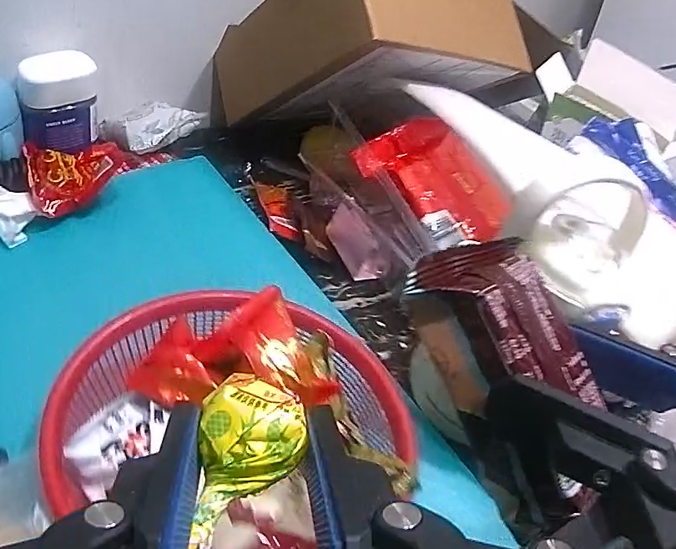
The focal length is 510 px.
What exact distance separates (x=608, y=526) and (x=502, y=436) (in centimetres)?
4.0

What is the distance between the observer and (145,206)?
401 mm

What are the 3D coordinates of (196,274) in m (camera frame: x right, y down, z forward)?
(-0.102, 0.000, 0.362)

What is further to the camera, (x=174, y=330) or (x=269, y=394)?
(x=174, y=330)

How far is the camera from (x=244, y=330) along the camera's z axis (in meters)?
0.23

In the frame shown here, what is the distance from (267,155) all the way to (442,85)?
0.19m

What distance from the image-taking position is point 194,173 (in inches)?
17.46

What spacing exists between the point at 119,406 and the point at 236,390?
138 millimetres

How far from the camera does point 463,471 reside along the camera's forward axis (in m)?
0.30

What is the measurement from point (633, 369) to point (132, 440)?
0.21 m

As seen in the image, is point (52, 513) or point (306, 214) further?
point (306, 214)

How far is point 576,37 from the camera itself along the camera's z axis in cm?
52.1

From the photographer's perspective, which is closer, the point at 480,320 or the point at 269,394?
the point at 269,394

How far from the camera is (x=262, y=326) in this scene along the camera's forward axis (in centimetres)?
23.5

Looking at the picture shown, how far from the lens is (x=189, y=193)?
425 mm

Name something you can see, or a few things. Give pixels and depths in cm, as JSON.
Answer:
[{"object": "red basket", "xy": [83, 390], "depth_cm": 22.5}, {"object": "yellow-green candy", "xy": [250, 430], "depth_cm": 10.4}]

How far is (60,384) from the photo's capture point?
0.700ft

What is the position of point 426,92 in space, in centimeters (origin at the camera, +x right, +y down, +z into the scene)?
(7.7, -14.9, 40.1)
